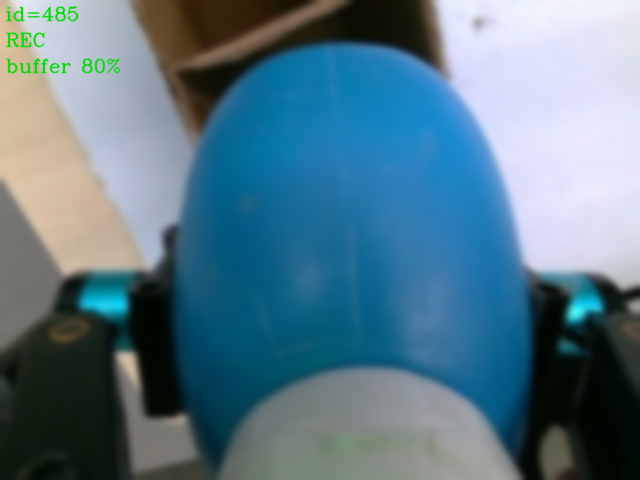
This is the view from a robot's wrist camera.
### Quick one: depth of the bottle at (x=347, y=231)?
About 2.7 in

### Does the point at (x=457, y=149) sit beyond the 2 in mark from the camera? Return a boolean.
True

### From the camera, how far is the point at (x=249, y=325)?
About 2.7 in

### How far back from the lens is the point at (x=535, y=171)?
About 13.9 in

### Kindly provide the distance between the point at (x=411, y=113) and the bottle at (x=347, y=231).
About 1.1 in

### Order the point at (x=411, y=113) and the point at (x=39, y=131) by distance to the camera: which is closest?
The point at (x=411, y=113)

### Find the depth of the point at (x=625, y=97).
About 13.2 in

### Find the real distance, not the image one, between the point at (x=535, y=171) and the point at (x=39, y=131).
About 15.3 in

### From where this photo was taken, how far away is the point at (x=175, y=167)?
About 13.3 in

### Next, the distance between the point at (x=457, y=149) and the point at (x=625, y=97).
About 13.3 in

